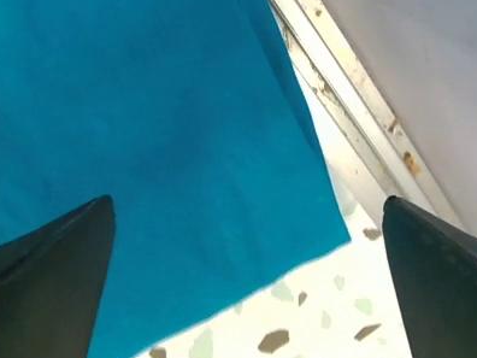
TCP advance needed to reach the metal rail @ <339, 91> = 9 cm
